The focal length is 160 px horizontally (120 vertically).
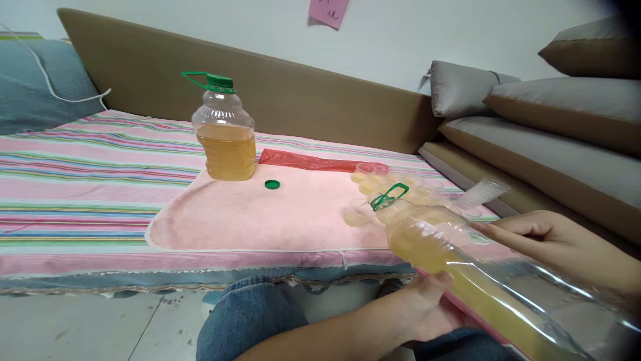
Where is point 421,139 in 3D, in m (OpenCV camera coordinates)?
(0.576, -0.298, 0.864)

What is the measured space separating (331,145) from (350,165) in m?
0.25

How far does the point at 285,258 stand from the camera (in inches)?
12.81

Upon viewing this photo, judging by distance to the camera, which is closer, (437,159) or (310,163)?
(310,163)

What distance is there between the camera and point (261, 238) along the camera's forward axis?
1.032 feet

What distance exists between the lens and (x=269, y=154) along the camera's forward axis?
0.56 m

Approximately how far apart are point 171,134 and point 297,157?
447 millimetres

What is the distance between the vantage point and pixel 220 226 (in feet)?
1.03

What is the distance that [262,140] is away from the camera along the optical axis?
0.63m

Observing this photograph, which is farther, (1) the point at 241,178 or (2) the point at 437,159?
(2) the point at 437,159

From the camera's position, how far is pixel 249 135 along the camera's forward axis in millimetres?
360

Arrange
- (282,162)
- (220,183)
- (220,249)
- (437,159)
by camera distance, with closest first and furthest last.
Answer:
(220,249) → (220,183) → (282,162) → (437,159)

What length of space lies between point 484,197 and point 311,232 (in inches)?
22.41

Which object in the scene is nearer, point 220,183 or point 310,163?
point 220,183

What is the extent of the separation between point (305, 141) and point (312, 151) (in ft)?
0.35

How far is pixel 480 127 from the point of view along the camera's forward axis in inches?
24.65

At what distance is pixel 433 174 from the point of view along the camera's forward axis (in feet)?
2.43

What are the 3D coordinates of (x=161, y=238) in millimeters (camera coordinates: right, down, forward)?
(-265, 132, 278)

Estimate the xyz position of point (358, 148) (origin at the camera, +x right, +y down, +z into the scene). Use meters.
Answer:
(0.233, -0.228, 0.843)

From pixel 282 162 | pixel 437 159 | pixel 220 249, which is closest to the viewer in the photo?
pixel 220 249

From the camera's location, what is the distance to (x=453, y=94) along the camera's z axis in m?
0.63

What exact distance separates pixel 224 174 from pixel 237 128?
0.545ft

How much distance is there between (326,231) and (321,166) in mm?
307
